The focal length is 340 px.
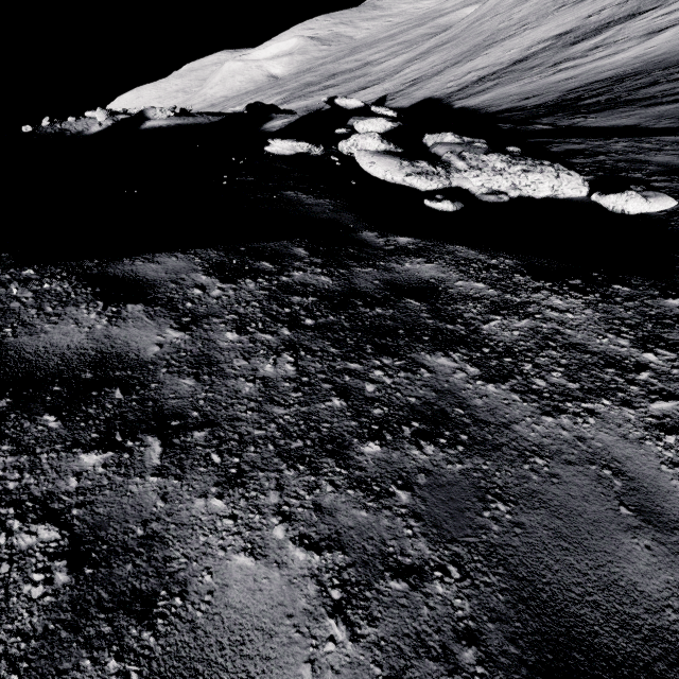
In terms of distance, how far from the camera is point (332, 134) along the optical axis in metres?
11.1

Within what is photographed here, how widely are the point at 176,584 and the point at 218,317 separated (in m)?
1.70

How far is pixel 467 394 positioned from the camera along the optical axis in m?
2.16

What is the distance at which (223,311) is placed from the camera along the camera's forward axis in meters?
2.64

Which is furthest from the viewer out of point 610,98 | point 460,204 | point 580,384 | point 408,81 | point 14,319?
point 408,81

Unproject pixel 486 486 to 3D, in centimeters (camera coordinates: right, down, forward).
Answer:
(74, 74, 171)

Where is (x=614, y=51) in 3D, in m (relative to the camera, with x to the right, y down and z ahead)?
(15.78, -16.50, 19.45)

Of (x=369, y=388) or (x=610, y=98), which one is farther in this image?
(x=610, y=98)

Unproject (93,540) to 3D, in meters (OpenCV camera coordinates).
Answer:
(-1.04, 0.85, 1.44)

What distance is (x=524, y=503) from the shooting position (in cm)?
166

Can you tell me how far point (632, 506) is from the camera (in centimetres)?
168

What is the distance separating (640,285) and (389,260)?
88.0 inches

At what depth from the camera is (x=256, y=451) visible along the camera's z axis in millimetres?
1779

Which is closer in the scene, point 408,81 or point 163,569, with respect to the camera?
point 163,569

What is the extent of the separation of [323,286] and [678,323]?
2.84 m

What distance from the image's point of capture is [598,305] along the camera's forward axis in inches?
112

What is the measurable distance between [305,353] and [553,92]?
22.8 metres

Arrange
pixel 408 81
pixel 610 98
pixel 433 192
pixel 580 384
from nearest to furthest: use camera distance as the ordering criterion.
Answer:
pixel 580 384, pixel 433 192, pixel 610 98, pixel 408 81

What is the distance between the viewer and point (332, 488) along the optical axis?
1.66 m

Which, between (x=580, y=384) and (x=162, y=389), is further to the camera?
(x=580, y=384)

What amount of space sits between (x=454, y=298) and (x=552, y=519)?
180 centimetres

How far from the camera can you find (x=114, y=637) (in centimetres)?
123

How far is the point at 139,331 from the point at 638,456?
3.19 meters
